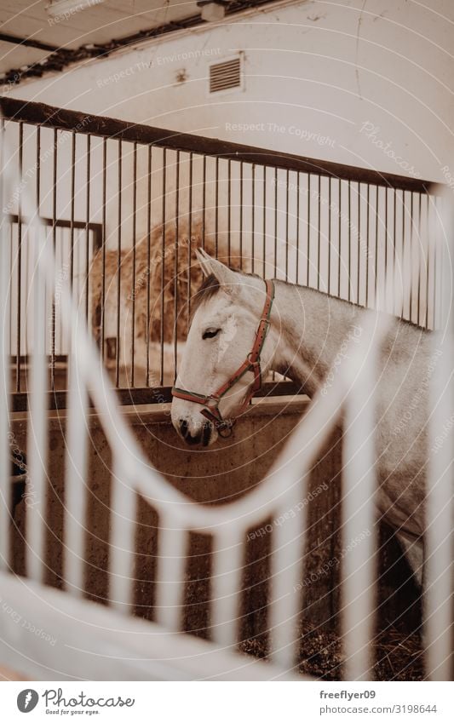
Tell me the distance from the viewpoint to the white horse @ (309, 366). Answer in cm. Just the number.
371.2

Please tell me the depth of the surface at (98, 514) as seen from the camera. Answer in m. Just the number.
3.854

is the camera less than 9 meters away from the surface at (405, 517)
Yes

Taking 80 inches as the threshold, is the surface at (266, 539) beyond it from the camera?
Yes

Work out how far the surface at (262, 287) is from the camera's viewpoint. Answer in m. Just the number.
3.647

